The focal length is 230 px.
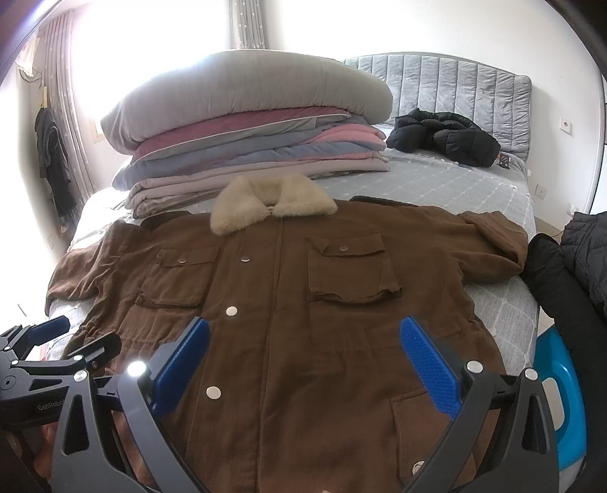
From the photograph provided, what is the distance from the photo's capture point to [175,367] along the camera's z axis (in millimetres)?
73

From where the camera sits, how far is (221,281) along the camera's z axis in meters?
0.35

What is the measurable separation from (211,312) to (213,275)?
79 millimetres

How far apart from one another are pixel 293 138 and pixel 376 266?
1.546ft

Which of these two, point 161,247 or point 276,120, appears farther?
point 276,120

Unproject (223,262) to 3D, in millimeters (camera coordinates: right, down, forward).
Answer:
(-144, 10, 388)

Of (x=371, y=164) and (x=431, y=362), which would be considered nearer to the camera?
(x=431, y=362)

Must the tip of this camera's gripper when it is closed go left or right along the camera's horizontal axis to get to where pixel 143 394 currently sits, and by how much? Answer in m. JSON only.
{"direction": "left", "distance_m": 0.056}

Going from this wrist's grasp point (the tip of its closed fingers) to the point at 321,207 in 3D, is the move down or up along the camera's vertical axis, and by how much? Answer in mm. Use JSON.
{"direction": "up", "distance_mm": 137}

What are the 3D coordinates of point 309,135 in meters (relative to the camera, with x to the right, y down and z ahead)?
(0.009, -0.357, 0.622)

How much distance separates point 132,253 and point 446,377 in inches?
21.62

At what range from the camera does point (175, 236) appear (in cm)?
45.0

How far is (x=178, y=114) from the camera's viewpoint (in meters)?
0.49

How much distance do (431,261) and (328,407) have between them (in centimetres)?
26.7

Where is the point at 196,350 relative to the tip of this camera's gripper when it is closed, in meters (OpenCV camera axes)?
(-0.051, 0.006, -0.038)

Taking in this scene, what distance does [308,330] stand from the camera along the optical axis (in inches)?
10.88

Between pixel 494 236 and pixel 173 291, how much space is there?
23.64 inches

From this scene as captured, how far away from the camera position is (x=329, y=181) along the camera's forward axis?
63.1cm

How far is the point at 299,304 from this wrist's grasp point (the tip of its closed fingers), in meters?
0.19

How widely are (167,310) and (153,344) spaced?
0.07 m

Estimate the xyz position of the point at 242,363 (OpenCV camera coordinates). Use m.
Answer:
(-0.074, 0.123, 0.243)

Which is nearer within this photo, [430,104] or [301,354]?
[301,354]

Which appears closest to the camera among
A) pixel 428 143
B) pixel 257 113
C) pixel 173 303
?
pixel 173 303

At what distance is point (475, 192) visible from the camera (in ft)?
1.82

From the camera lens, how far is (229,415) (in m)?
0.19

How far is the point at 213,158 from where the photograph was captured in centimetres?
59.8

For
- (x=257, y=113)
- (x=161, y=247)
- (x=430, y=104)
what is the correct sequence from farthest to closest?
(x=430, y=104) → (x=257, y=113) → (x=161, y=247)
